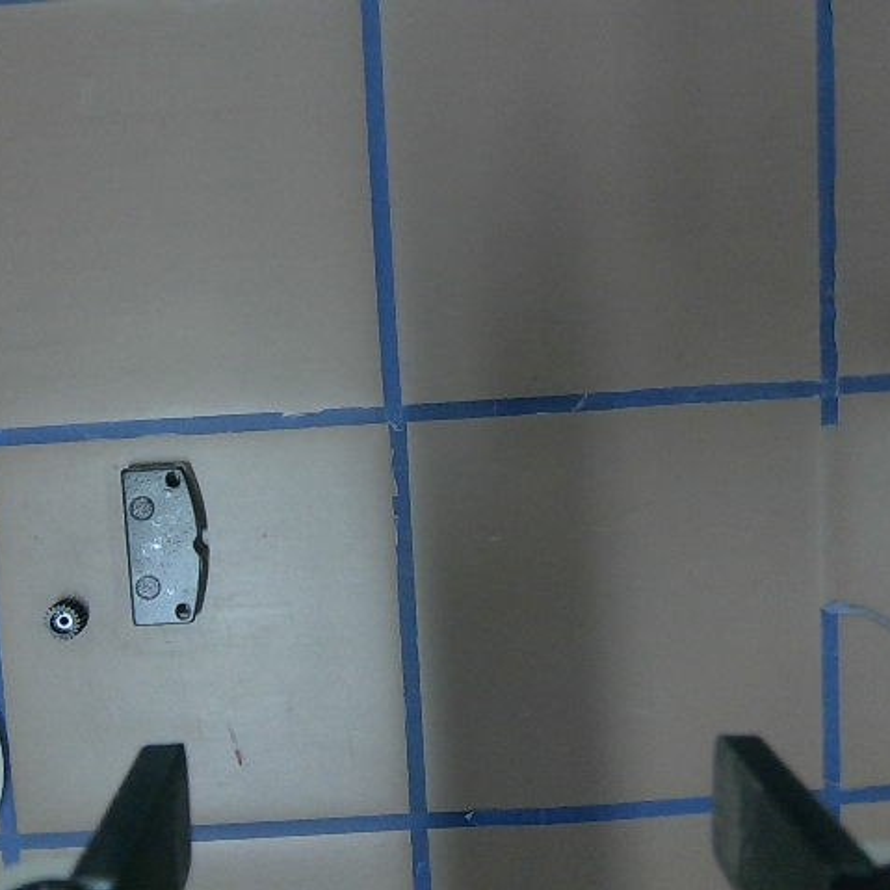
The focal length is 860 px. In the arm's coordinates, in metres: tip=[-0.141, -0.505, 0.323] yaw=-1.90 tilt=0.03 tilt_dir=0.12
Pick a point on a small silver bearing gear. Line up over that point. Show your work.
Small silver bearing gear: at (65, 614)
Where the gripper would land: (408, 503)
Gap right in the image ~ -0.194 m
Gap up in the image ~ -0.060 m
Image right, in the arm's axes = (cos(yaw), sin(yaw)) = (cos(-1.90), sin(-1.90)) = (-0.323, -0.946)
Image up, in the arm's axes = (-sin(yaw), cos(yaw)) = (0.946, -0.323)
Move = gap right * image right + gap up * image up = -0.194 * (-0.323, -0.946) + (-0.060) * (0.946, -0.323) = (0.006, 0.203) m
New position = tip + move = (-0.141, -0.505) + (0.006, 0.203) = (-0.135, -0.302) m
Length of the move = sqrt(0.006**2 + 0.203**2) = 0.203 m
Lined up before the move (within 0.02 m)? 0.203 >= 0.02, so no
